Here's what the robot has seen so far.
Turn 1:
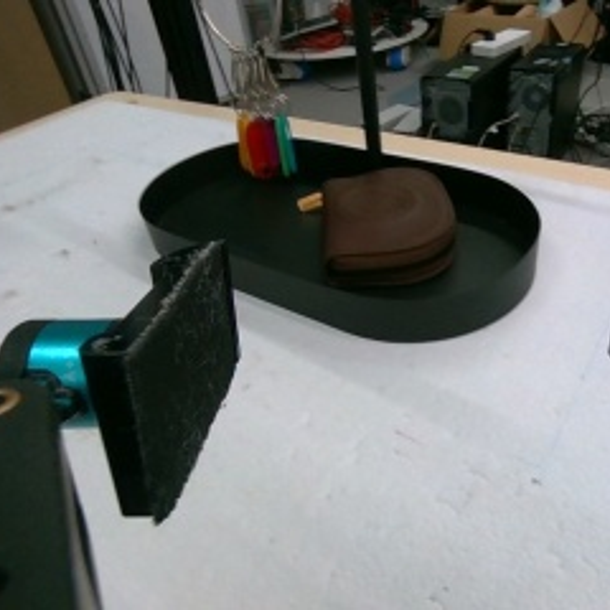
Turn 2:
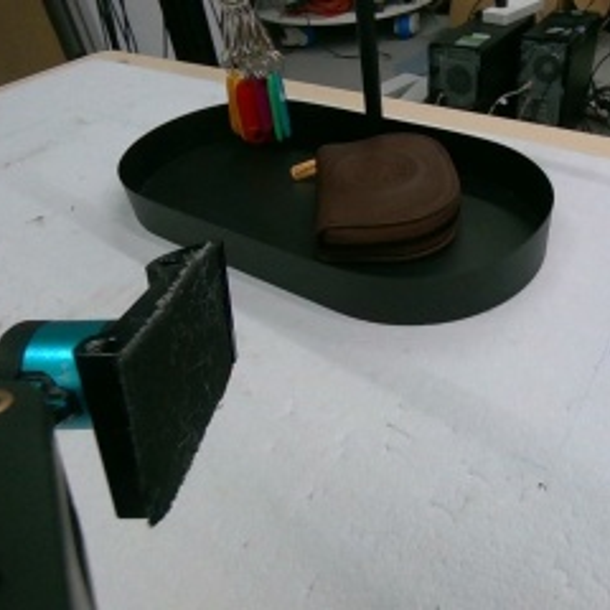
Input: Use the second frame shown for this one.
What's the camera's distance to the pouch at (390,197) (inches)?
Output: 12.2 inches.
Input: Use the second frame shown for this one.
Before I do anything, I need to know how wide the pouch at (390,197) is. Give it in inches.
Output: 3.2 inches.
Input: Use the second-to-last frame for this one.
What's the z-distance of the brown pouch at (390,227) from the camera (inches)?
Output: 13.3 inches.
